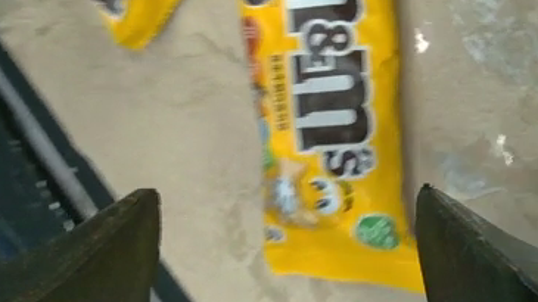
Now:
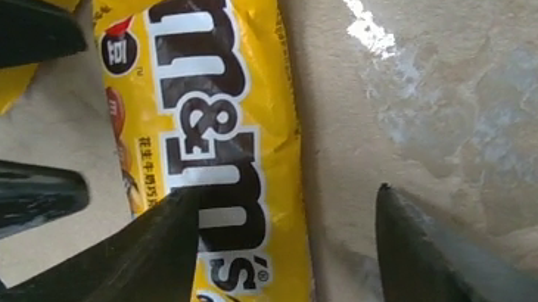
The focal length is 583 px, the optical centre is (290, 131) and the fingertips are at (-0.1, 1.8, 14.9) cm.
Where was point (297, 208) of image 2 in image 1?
[394, 113]
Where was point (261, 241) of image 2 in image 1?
[367, 136]
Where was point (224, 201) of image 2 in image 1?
[338, 104]
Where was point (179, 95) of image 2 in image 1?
[303, 21]
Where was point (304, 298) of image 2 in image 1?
[397, 185]
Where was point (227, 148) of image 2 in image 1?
[343, 61]
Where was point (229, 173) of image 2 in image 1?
[343, 81]
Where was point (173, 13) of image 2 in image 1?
out of view
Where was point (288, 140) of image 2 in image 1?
[391, 57]
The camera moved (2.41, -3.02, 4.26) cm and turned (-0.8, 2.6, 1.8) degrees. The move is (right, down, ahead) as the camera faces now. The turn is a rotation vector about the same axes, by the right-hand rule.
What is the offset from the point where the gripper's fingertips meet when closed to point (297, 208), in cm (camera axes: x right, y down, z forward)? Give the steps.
Same point in image 1: (394, 113)
Lens distortion: small
Corrected for the turn = (394, 113) rotated by (0.8, -2.6, -1.8) degrees = (366, 102)
Parallax in y = 102 - 208 = -106 px
Pixels from centre = 102 - 131 = -29 px
Depth = (focal length · move down - pixels from centre · move ahead) / parallax = (583 · (-3.02) - (-29) · 4.26) / (-106) = (-1760.66 - (-123.54)) / (-106) = -1637.12 / (-106) = 15.4 cm
Right of the camera = (x - centre x) · depth / focal length = (297 - 290) · 15.4 / 583 = 0.2 cm
Down from the camera = (y - centre y) · depth / focal length = (208 - 131) · 15.4 / 583 = 2.0 cm
From the fingertips = (right, down, depth) - fingertips = (0.2, 2.0, 15.4) - (-0.1, 1.8, 14.9) = (0.3, 0.2, 0.5) cm
Is that point where the fingertips would close? yes
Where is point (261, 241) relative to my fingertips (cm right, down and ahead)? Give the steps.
Same point in image 1: (367, 136)
Lens distortion: small
Corrected for the turn = (367, 136) rotated by (0.8, -2.6, -1.8) degrees = (340, 126)
Parallax in y = 126 - 241 = -115 px
Pixels from centre = 126 - 131 = -5 px
Depth = (focal length · move down - pixels from centre · move ahead) / parallax = (583 · (-3.02) - (-5) · 4.26) / (-115) = (-1760.66 - (-21.3)) / (-115) = -1739.36 / (-115) = 15.1 cm
Right of the camera = (x - centre x) · depth / focal length = (261 - 290) · 15.1 / 583 = -0.8 cm
Down from the camera = (y - centre y) · depth / focal length = (241 - 131) · 15.1 / 583 = 2.8 cm
From the fingertips = (right, down, depth) - fingertips = (-0.8, 2.8, 15.1) - (-0.1, 1.8, 14.9) = (-0.7, 1.0, 0.2) cm
Is that point where the fingertips would close? yes
